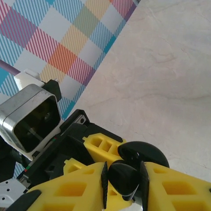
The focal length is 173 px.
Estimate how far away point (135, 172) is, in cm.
8.5
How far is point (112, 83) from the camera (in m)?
0.619
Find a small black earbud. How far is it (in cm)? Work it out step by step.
Position in the image: (122, 176)
Opposite edges: (108, 171), (137, 188)
Apparent span = sqrt((137 - 108)**2 + (188 - 171)**2) = 34 px
True span ~ 1.7 cm
Distance from the camera = focal length * true span / apparent span = 173 * 1.7 / 34 = 8.6 cm
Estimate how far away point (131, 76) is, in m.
0.567
